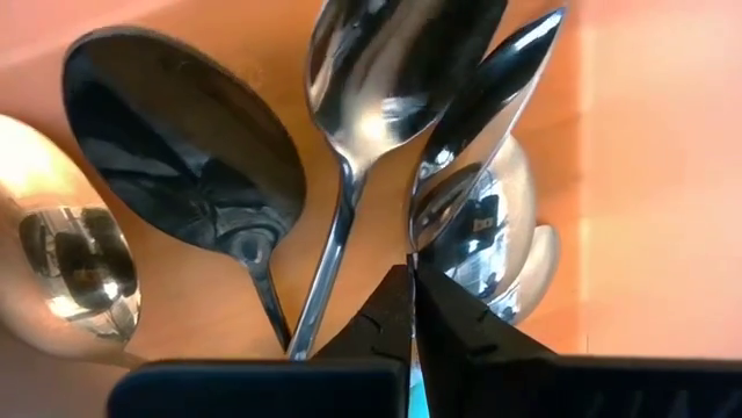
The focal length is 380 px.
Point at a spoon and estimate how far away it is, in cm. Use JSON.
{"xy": [183, 139], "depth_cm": 8.2}
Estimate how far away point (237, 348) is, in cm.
13.6
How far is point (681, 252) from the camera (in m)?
0.146
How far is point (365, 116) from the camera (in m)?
0.093
